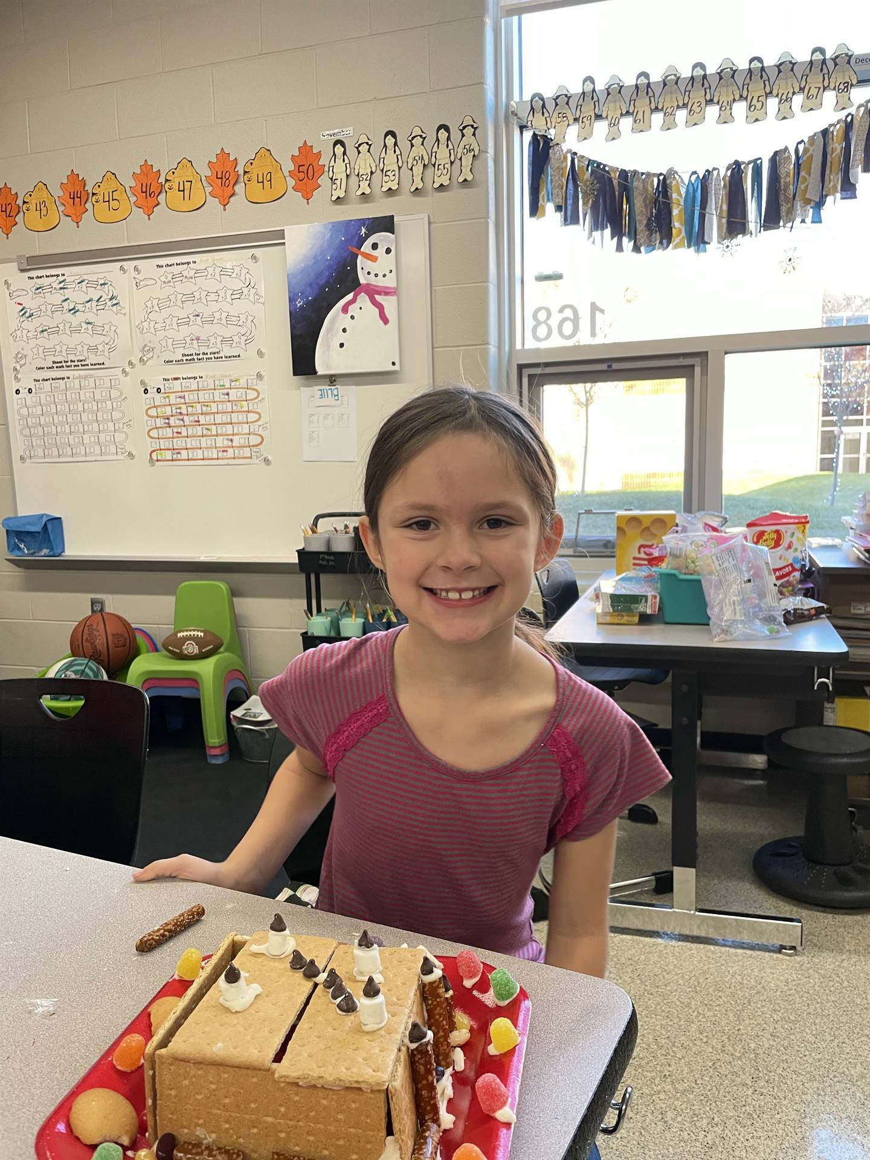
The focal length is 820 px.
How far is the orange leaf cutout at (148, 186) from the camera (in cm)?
342.0
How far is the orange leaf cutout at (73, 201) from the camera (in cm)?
352.3
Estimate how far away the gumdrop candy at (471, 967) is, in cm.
67.6
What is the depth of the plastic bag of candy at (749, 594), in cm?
203.9
